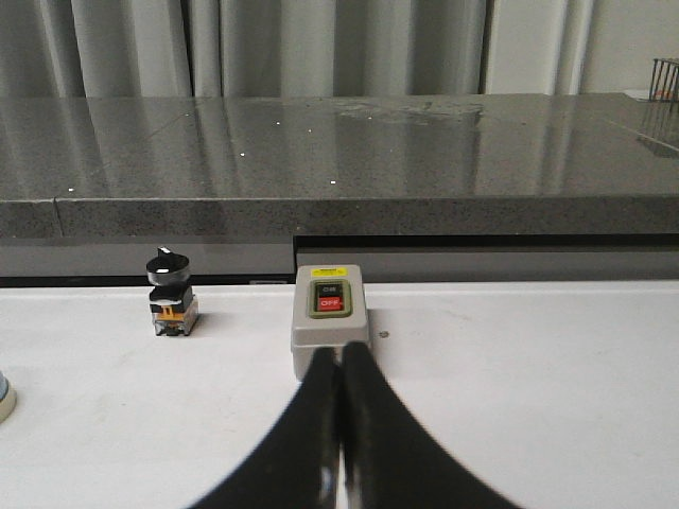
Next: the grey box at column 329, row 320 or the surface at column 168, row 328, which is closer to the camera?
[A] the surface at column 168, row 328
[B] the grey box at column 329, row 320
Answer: [B] the grey box at column 329, row 320
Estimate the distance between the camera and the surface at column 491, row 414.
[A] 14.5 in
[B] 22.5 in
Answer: [A] 14.5 in
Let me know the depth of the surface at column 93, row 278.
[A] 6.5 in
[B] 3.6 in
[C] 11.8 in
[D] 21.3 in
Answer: [D] 21.3 in
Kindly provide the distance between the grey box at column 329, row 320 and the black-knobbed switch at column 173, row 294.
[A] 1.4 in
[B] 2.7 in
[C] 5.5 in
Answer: [C] 5.5 in
